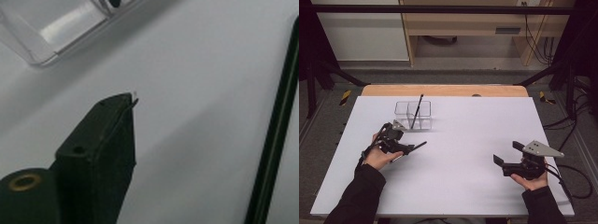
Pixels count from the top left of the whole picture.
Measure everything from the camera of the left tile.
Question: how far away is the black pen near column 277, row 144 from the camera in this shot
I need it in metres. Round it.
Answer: 0.13m

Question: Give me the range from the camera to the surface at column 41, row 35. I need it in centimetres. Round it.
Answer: 16cm

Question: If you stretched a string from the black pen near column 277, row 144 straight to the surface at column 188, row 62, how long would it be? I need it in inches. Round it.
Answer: 2in

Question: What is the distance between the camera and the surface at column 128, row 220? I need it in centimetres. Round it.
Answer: 13cm

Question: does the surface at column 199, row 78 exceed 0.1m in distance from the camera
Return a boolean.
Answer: true

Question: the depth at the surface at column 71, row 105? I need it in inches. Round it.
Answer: 6in

